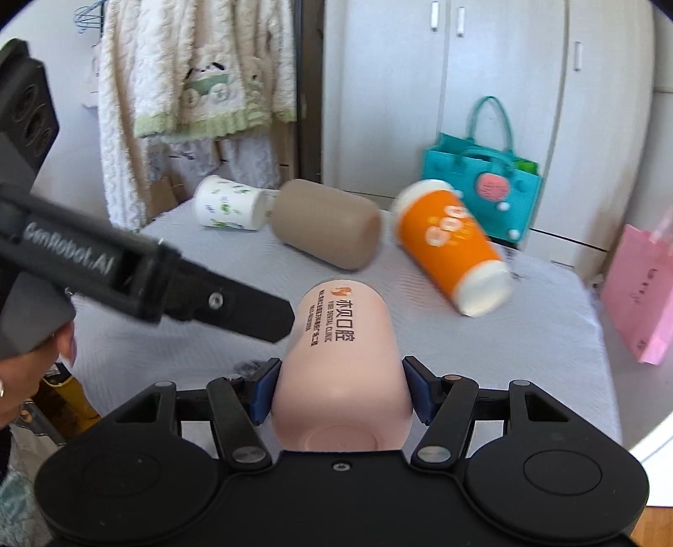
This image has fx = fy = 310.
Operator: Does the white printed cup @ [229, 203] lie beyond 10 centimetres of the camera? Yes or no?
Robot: Yes.
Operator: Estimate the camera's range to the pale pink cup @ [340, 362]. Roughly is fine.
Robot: Approximately 11 centimetres.
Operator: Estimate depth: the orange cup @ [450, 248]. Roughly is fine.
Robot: Approximately 27 centimetres.
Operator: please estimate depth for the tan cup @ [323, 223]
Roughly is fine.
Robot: Approximately 30 centimetres.
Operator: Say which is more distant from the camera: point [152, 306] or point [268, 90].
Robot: Point [268, 90].
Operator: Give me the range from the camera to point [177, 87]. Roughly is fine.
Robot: Approximately 50 centimetres.
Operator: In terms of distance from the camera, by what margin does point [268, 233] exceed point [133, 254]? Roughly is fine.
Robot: Approximately 31 centimetres.
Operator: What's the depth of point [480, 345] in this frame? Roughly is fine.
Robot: Approximately 25 centimetres.
